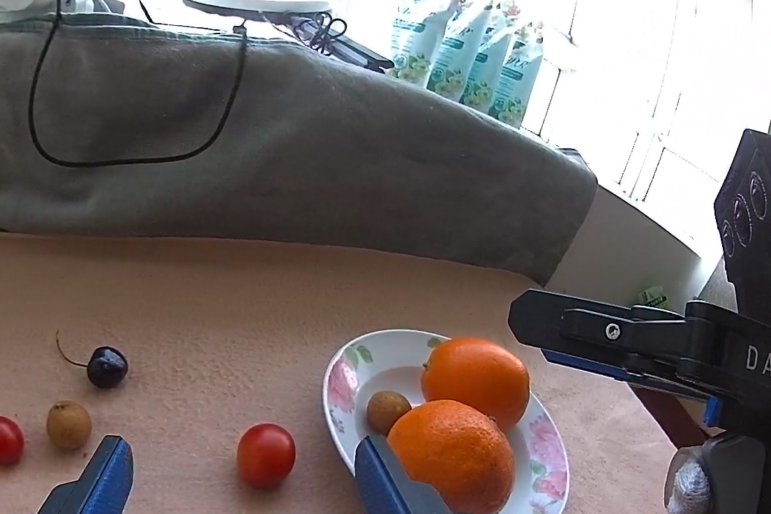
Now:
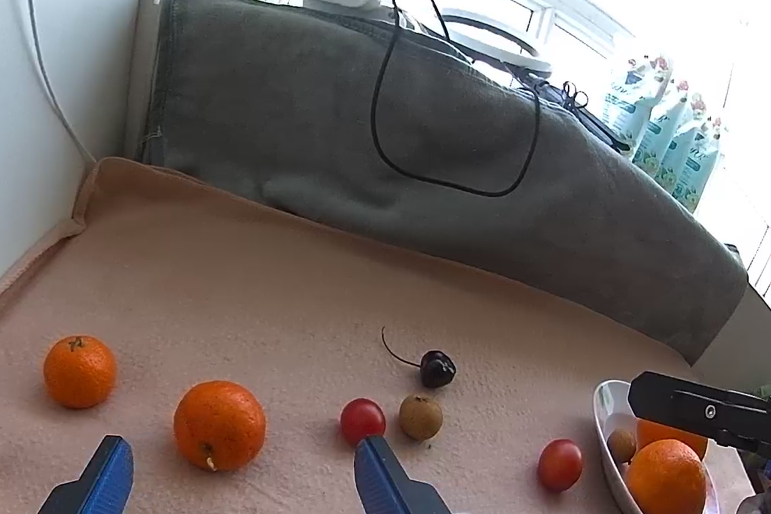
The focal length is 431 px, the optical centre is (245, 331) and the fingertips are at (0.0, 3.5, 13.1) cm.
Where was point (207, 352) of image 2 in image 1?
out of view
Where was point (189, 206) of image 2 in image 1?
out of view
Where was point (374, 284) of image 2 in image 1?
[71, 285]
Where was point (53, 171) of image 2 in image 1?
out of view
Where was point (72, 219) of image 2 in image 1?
out of view
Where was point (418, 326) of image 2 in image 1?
[108, 320]
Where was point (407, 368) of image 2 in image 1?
[79, 370]
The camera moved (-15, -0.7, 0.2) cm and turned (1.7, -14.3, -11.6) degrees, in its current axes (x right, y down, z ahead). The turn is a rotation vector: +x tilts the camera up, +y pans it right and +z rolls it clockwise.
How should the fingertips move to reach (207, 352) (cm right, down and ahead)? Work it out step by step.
In image 1: out of view, so can't triangulate
Depth ~ 24.9 cm
Right of the camera = (x - centre x) * depth / focal length = (207 - 245) * 24.9 / 431 = -2.2 cm
Down from the camera = (y - centre y) * depth / focal length = (352 - 331) * 24.9 / 431 = 1.2 cm
Offset = (right, down, depth) - fingertips = (-2.2, 1.2, 24.9) - (0.0, 3.5, 13.1) = (-2.2, -2.3, 11.8) cm
Is that point where the fingertips would close? no
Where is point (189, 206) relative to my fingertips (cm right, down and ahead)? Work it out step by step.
In image 1: out of view, so can't triangulate
Depth ~ 35.4 cm
Right of the camera ~ -4.8 cm
Down from the camera ~ -10.7 cm
Offset = (right, down, depth) - fingertips = (-4.8, -10.7, 35.4) - (0.0, 3.5, 13.1) = (-4.8, -14.2, 22.3) cm
Is that point where the fingertips would close? no
